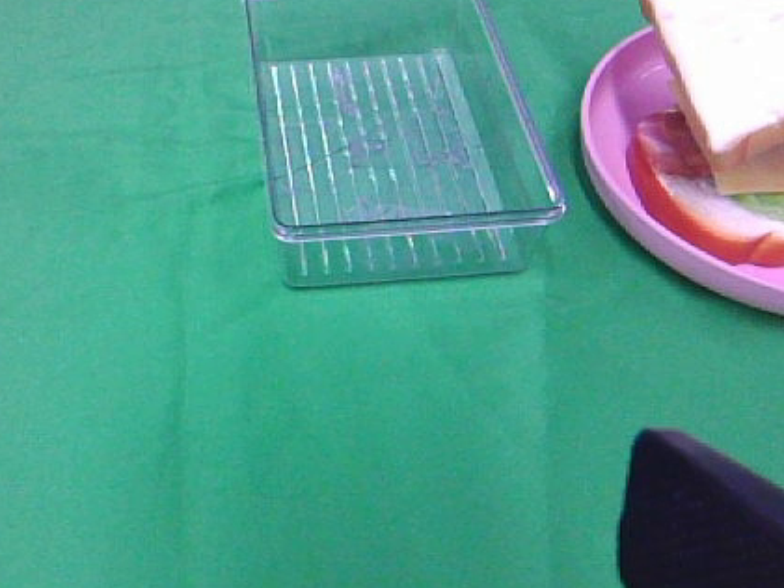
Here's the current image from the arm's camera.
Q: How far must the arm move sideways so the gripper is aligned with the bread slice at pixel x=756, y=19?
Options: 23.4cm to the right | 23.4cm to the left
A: 23.4cm to the right
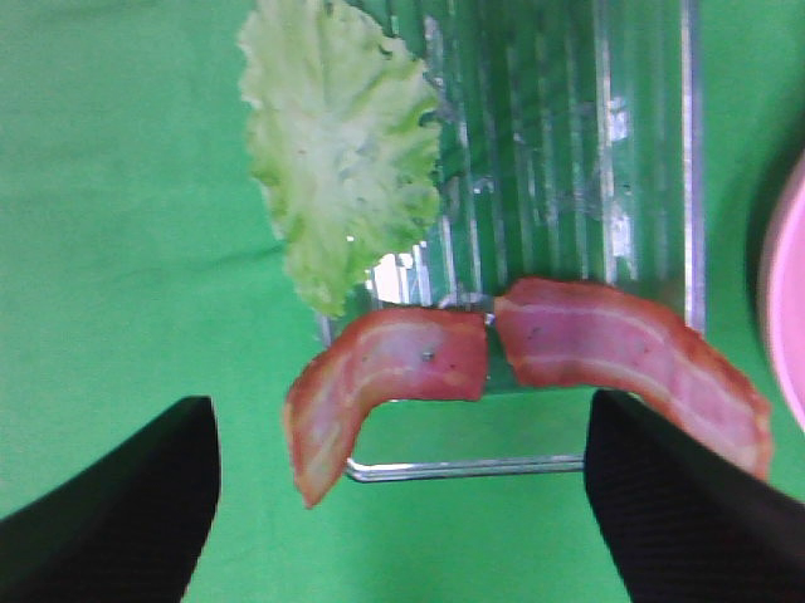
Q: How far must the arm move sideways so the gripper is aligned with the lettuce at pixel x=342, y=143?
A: 2.0cm to the left.
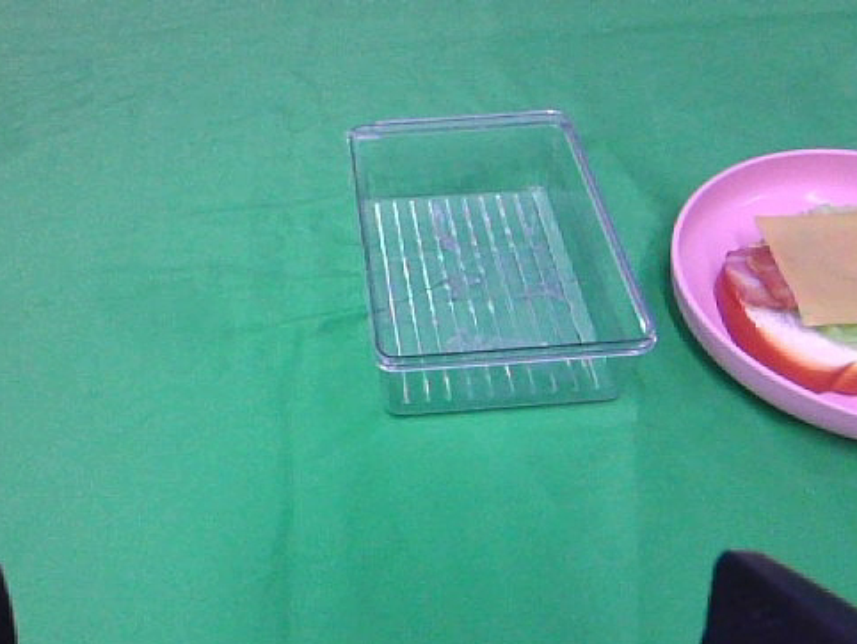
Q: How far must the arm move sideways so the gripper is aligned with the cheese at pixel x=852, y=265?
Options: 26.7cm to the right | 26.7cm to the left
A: 26.7cm to the right
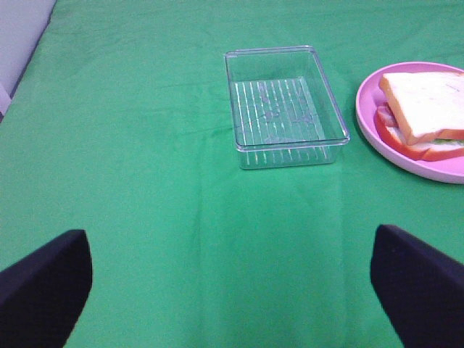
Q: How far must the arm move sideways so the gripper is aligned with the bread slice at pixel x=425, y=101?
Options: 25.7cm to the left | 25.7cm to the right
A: 25.7cm to the right
